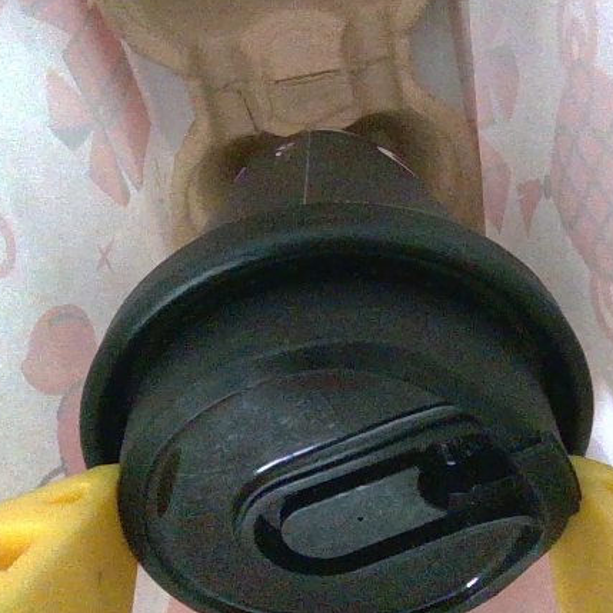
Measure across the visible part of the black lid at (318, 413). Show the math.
Real size ≈ 8.2 cm
Edges: (83, 413), (590, 413)
Apparent size = 590 - 83 = 507 px
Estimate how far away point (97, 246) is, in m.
0.148
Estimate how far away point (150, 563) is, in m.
0.086
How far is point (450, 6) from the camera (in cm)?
16.6
